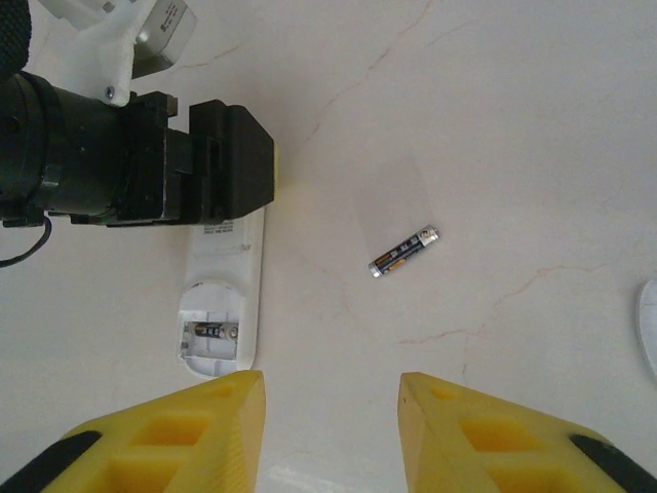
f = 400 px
Q: When passing the loose battery at (402, 252) over to the remote control, does the object travel rightward in the photo?
a: no b: yes
A: a
Q: When the remote control is spotted after the loose battery at (402, 252) during a straight side-to-side glance across the photo, toward which side, right or left, is the glance moving?
a: left b: right
A: a
